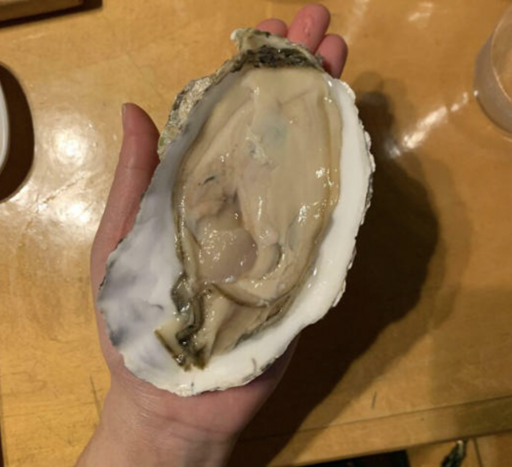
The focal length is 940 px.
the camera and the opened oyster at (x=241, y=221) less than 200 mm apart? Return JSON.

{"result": false}

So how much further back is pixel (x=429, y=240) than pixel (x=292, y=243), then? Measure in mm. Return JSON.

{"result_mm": 82}

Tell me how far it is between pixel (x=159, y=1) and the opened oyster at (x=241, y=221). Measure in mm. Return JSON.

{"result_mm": 171}

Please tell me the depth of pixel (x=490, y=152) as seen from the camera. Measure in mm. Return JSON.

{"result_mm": 497}

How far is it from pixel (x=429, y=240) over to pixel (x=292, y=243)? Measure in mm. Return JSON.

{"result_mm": 111}

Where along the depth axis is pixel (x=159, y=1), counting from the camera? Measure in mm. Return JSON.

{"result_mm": 522}

